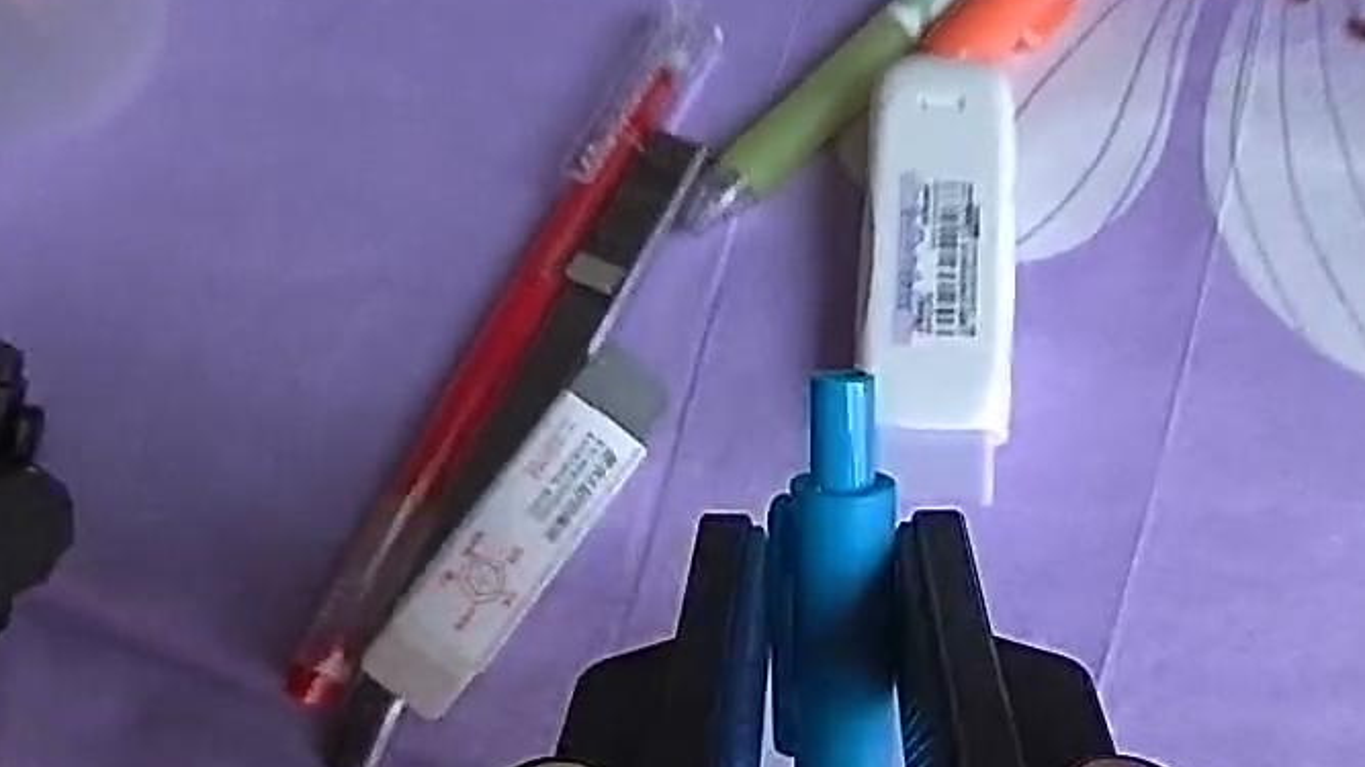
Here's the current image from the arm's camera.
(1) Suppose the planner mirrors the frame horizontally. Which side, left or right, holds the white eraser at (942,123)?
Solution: left
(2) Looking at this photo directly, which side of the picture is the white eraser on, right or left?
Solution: right
